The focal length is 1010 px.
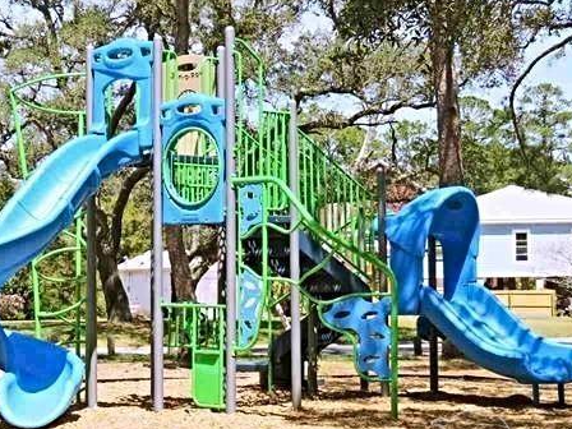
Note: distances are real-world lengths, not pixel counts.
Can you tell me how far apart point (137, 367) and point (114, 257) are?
1308 centimetres

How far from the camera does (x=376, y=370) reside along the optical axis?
11.2 m

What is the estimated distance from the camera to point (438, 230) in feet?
43.0

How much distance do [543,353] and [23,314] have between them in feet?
110

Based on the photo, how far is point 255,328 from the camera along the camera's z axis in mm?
11092

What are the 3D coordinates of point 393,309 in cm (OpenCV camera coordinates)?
(117, 103, 1101)

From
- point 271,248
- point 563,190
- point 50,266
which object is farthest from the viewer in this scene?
point 563,190

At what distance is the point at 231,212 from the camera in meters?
11.0

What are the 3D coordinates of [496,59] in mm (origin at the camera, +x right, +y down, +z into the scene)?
(3593, -2655, 17648)

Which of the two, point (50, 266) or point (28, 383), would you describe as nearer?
point (28, 383)

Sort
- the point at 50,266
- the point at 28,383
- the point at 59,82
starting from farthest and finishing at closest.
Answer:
the point at 50,266
the point at 59,82
the point at 28,383

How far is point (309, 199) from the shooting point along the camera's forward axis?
41.1 feet

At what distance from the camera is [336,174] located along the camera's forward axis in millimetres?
12723

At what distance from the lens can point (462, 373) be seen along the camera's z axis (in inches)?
666

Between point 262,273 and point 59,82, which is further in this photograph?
point 59,82

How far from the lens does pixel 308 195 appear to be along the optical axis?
12.5 metres

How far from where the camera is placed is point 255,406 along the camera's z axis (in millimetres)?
11715

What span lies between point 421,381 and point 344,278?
3.66m

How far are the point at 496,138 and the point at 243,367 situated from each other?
137 feet

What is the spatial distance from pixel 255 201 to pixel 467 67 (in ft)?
27.4

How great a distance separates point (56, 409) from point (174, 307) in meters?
1.89

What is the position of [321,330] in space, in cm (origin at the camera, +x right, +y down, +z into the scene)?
(45, 150, 1314)

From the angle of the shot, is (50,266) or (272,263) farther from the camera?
(50,266)
